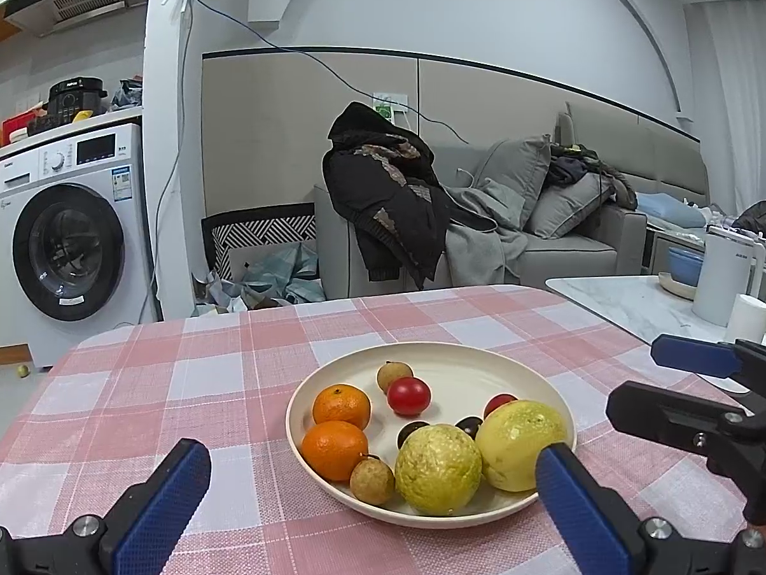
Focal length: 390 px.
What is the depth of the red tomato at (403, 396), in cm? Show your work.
Real size ≈ 3.2 cm
Edge pixels: (387, 396), (431, 396)
Size in the image = 431 - 387 = 44 px
Distance from the camera = focal length × real size / size in the image = 390 × 3.2 / 44 = 28.4 cm
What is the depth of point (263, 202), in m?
1.762
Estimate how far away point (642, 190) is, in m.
2.279
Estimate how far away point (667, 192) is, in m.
2.347
